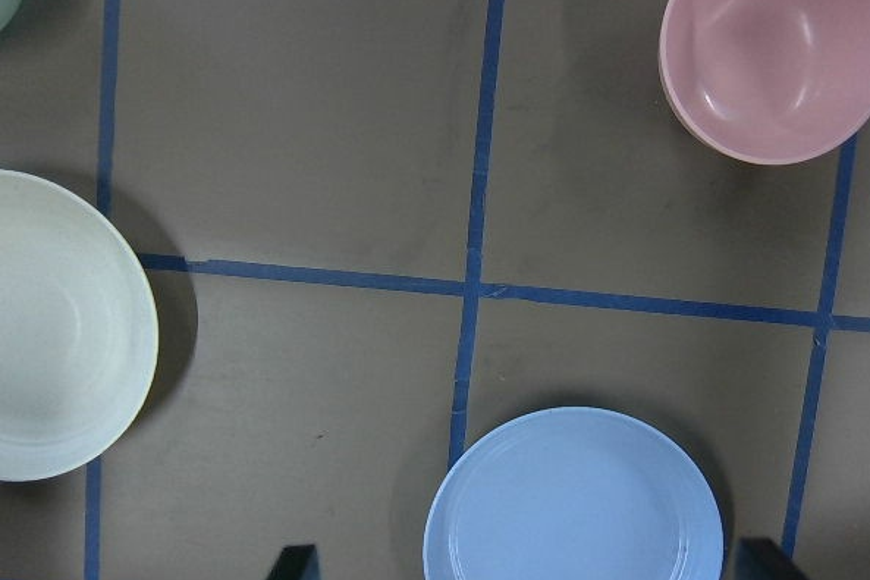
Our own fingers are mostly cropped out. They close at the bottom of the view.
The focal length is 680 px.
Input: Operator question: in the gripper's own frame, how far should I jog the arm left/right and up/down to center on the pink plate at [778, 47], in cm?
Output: In the gripper's frame, pointing the fingers straight at the pink plate at [778, 47] calls for a shift of 18.1 cm right and 19.3 cm up.
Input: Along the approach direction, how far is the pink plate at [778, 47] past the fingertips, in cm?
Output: Still 29.5 cm.
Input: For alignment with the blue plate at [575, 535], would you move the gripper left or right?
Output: Right, no doubt.
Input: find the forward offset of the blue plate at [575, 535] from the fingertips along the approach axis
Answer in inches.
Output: Approximately 11.9 in.
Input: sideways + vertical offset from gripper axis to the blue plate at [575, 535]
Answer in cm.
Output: Move the gripper 5.9 cm right and 13.2 cm down.
